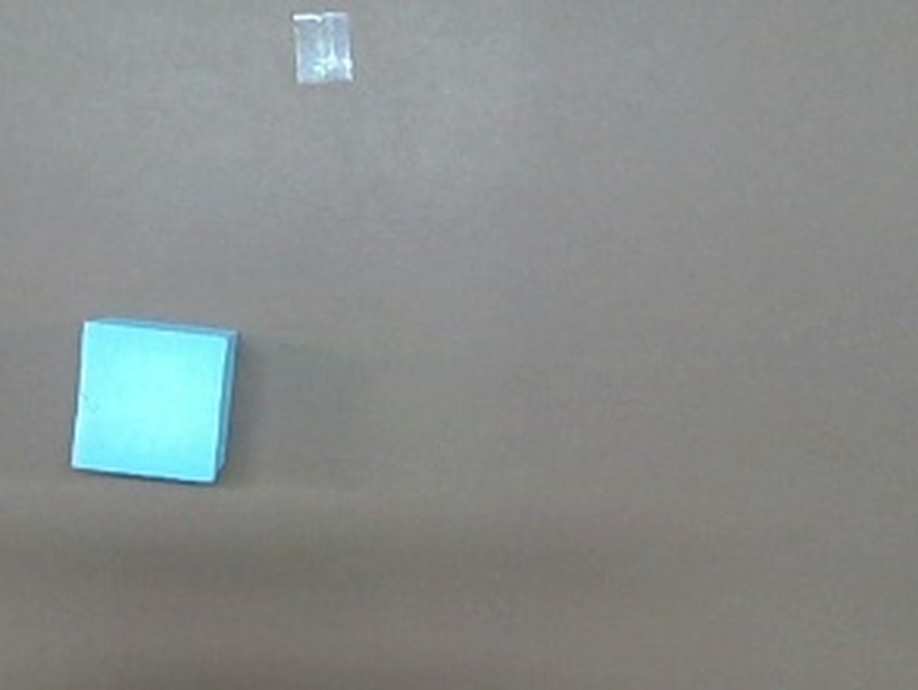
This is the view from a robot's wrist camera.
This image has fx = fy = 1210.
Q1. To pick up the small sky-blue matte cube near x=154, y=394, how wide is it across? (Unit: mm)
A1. Approximately 62 millimetres

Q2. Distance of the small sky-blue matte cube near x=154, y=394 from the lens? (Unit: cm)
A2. Approximately 50.0 centimetres

